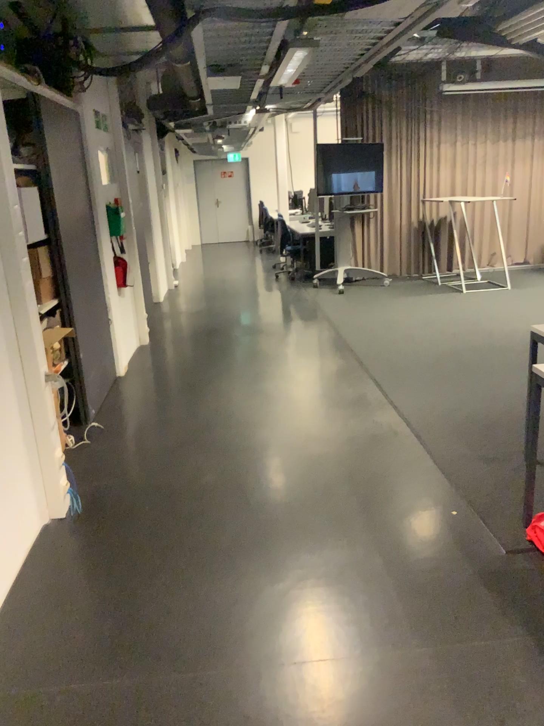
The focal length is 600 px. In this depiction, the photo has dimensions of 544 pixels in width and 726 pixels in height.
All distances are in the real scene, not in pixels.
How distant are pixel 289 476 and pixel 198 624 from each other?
112cm

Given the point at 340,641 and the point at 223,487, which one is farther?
the point at 223,487

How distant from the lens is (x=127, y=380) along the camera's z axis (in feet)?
15.7

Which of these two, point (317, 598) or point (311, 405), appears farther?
point (311, 405)

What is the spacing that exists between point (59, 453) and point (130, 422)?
109 centimetres

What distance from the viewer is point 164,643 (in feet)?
6.78

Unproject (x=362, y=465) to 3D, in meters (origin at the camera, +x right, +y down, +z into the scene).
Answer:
(0.49, 0.59, 3.24)

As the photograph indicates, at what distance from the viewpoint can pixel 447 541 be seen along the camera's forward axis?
2.53 meters

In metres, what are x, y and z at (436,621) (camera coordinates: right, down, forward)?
(0.57, 0.92, 2.09)

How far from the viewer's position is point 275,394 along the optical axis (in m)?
4.35

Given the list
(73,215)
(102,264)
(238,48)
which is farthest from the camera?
(102,264)

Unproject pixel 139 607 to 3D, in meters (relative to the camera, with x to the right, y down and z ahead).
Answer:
(-0.49, 0.94, 2.26)

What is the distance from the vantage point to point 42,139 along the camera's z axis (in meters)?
3.60

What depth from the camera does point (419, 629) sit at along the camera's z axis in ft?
6.76

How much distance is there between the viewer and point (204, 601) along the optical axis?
7.44 ft

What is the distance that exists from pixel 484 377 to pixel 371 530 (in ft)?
7.32

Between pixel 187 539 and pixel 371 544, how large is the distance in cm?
80

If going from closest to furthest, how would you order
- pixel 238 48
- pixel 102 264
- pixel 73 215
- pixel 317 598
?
1. pixel 317 598
2. pixel 238 48
3. pixel 73 215
4. pixel 102 264

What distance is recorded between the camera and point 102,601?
90.4 inches

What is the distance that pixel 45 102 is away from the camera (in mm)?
3723

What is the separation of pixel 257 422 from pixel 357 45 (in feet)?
7.40

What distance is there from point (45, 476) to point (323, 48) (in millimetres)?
2602
